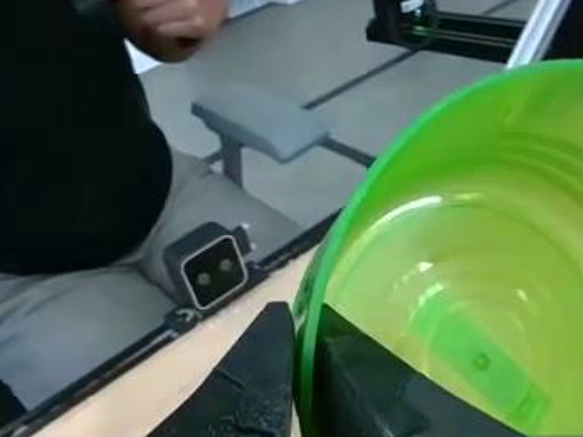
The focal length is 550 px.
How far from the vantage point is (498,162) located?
13.9 cm

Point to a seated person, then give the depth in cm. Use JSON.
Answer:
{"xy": [42, 125], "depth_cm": 62.5}

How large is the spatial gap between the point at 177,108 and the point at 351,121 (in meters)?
1.062

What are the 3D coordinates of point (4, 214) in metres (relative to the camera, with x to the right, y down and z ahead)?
(-0.349, -0.005, 0.643)

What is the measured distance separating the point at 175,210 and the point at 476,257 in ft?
2.191

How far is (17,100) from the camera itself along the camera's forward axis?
595mm

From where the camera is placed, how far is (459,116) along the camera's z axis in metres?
0.121

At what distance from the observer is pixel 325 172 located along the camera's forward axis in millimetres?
2251

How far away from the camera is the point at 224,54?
3757mm

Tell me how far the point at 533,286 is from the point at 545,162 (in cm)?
3.3

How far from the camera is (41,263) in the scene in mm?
689

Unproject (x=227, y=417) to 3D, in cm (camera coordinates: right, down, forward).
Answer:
(-0.7, 2.3, 6.2)

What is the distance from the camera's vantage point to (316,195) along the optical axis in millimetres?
2115

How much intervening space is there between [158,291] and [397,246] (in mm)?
648

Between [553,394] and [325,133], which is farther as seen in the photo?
[325,133]

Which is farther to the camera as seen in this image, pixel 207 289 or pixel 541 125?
pixel 207 289

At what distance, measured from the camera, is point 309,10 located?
167.41 inches
